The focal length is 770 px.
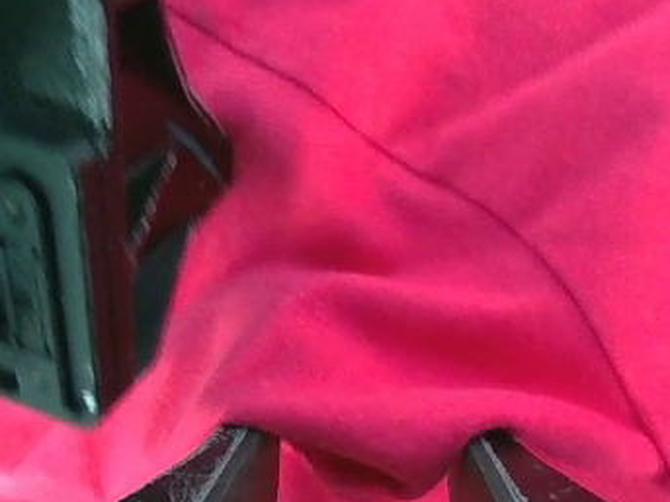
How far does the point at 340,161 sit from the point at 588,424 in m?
0.075

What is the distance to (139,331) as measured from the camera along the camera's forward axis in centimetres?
14.0

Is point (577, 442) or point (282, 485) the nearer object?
point (577, 442)

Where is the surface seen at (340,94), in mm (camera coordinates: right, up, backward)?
(1, 34, -171)

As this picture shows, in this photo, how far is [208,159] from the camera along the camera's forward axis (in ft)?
0.551

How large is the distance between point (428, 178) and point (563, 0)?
0.146 feet

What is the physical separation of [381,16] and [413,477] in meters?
0.098

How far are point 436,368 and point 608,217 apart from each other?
0.043m

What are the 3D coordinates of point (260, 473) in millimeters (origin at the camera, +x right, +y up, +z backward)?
(-12, -35, -120)

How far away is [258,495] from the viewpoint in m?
0.118

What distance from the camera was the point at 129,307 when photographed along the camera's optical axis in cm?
12.0

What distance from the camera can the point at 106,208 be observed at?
0.105m

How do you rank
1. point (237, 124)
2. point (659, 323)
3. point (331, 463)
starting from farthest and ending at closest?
point (237, 124) → point (331, 463) → point (659, 323)

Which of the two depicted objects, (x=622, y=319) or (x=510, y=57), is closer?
(x=622, y=319)

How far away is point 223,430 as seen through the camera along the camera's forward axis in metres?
0.122

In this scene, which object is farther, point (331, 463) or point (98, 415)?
point (331, 463)

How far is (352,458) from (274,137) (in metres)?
0.074

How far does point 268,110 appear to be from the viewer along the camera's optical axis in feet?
0.578

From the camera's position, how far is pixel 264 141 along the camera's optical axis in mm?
176

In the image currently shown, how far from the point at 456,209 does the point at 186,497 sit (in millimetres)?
86

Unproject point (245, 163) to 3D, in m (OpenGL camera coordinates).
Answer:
(-0.020, 0.020, -0.178)

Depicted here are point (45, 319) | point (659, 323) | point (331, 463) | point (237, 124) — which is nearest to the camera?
point (45, 319)

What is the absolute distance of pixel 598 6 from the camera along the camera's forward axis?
15.2 cm
